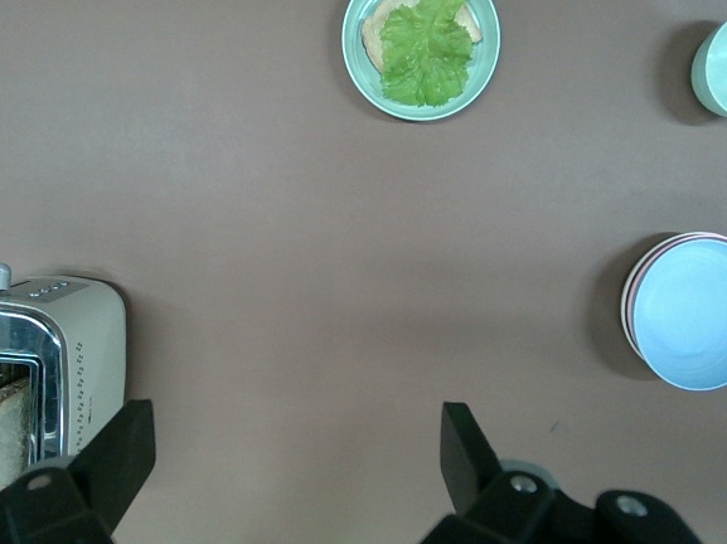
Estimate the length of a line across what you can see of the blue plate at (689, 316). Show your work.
Real span: about 19.2 cm
Edges: (679, 244), (679, 387)
Span in the image = 387 - 244 = 143 px
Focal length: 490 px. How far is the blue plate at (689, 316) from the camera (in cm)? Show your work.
Distance from the camera = focal length * real span / span in the image = 490 * 19.2 / 143 = 65.8 cm
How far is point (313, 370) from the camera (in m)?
0.665
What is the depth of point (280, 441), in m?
0.674
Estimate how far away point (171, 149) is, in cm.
62.7
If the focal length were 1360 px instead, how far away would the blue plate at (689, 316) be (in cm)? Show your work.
Distance from the camera = focal length * real span / span in the image = 1360 * 19.2 / 143 = 182.6 cm
